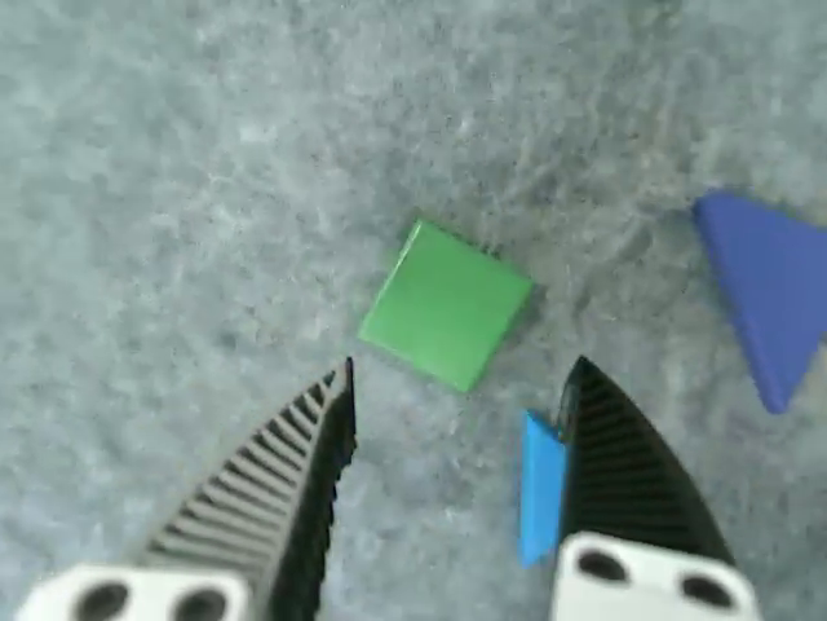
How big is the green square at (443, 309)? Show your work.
Real size ~ 3.3 cm
Edges: (413, 366), (477, 248)
Apparent size = sqrt((477 - 413)**2 + (366 - 248)**2) = 134 px
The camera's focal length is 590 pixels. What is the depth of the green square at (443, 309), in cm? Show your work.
Distance = focal length * real size / apparent size = 590 * 3.3 / 134 = 14.5 cm
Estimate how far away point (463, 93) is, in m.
0.136
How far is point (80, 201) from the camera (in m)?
0.143
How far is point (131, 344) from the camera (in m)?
0.152
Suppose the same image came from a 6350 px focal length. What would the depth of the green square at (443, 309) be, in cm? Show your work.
Distance = focal length * real size / apparent size = 6350 * 3.3 / 134 = 156.4 cm
